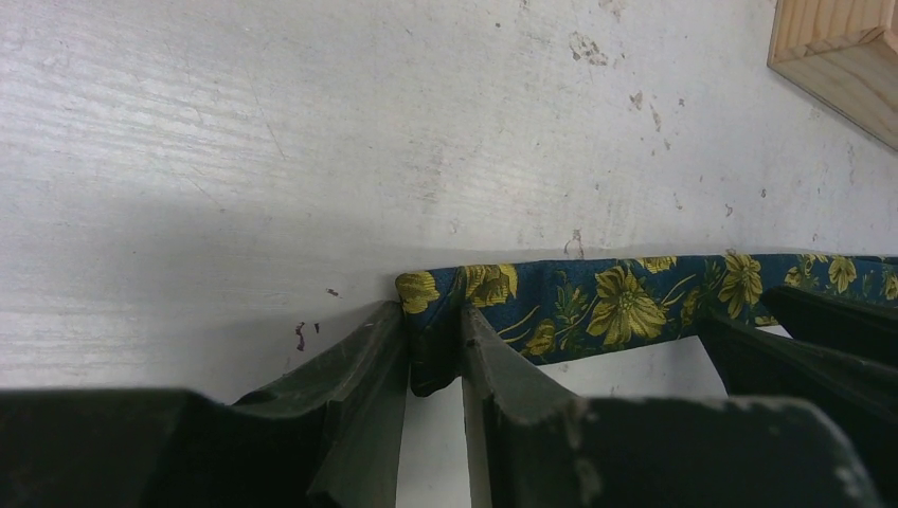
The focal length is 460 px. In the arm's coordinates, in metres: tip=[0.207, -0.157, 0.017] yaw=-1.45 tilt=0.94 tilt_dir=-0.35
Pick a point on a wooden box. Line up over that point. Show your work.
Wooden box: at (833, 42)
Where the gripper would land: (430, 311)
Offset right in the picture ≈ 0.214 m
Offset up in the picture ≈ 0.119 m
Picture right, in the arm's axes = (cos(yaw), sin(yaw)) = (cos(-1.45), sin(-1.45)) = (0.121, -0.993)
Picture up, in the arm's axes = (-sin(yaw), cos(yaw)) = (0.993, 0.121)
Move = offset right × picture right + offset up × picture up = 0.214 × (0.121, -0.993) + 0.119 × (0.993, 0.121) = (0.144, -0.198) m
New position = tip + move = (0.207, -0.157) + (0.144, -0.198) = (0.351, -0.355) m
Length of the move = √(0.144² + (-0.198)²) = 0.245 m
Lined up already (within 0.02 m)? 0.245 ≥ 0.02, so no
